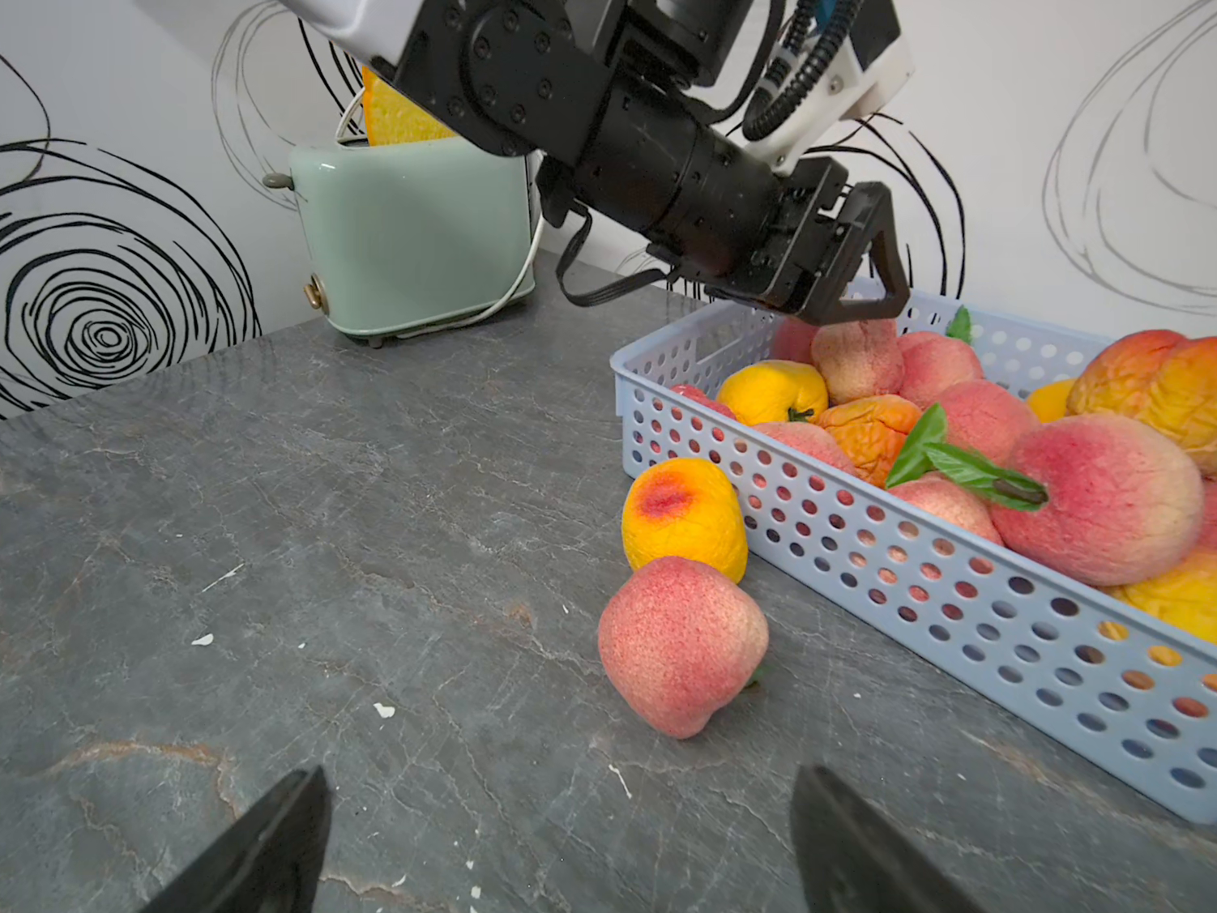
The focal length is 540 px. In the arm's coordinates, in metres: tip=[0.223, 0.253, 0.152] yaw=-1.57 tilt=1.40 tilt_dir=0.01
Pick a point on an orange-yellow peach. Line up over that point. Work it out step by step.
Orange-yellow peach: at (1205, 390)
Going straight down, the gripper lands: below the image
Error right in the image ≈ 0.295 m
Error up in the image ≈ 0.183 m
Image right, in the arm's axes = (cos(yaw), sin(yaw)) = (cos(-1.57), sin(-1.57)) = (0.001, -1.000)
Image up, in the arm's axes = (-sin(yaw), cos(yaw)) = (1.000, 0.001)
Move = error right × image right + error up × image up = 0.295 × (0.001, -1.000) + 0.183 × (1.000, 0.001) = (0.183, -0.295) m
Goal = tip + move = (0.223, 0.253) + (0.183, -0.295) = (0.406, -0.042) m
Distance to move = √(0.183² + (-0.295)²) = 0.347 m
Already lined up (within 0.02 m)? 0.347 ≥ 0.02, so no
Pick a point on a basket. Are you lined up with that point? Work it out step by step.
Basket: at (1205, 731)
Going straight down, the gripper lands: below the image
Error right in the image ≈ 0.232 m
Error up in the image ≈ 0.067 m
Image right, in the arm's axes = (cos(yaw), sin(yaw)) = (cos(-1.57), sin(-1.57)) = (0.001, -1.000)
Image up, in the arm's axes = (-sin(yaw), cos(yaw)) = (1.000, 0.001)
Move = error right × image right + error up × image up = 0.232 × (0.001, -1.000) + 0.067 × (1.000, 0.001) = (0.067, -0.232) m
Goal = tip + move = (0.223, 0.253) + (0.067, -0.232) = (0.290, 0.021) m
Distance to move = √(0.067² + (-0.232)²) = 0.241 m
Lined up (within 0.02 m)? 0.241 ≥ 0.02, so no
